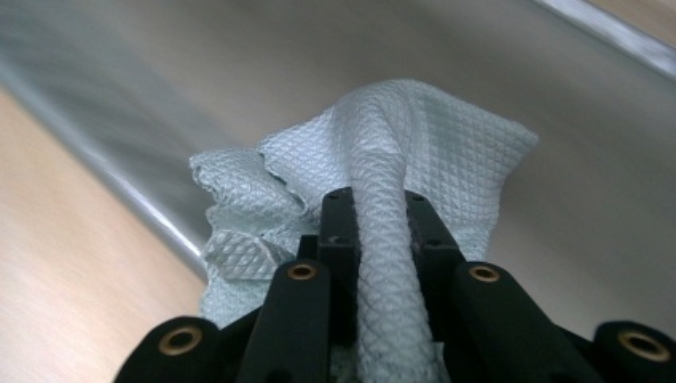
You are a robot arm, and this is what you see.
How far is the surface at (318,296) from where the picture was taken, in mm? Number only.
60
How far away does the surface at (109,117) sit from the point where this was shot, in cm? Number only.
12.8
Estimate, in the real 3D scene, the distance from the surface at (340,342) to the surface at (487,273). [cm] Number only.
3.2
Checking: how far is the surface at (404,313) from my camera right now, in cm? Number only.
6.4
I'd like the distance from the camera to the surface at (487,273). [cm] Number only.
6.7
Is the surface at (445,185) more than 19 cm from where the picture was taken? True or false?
false
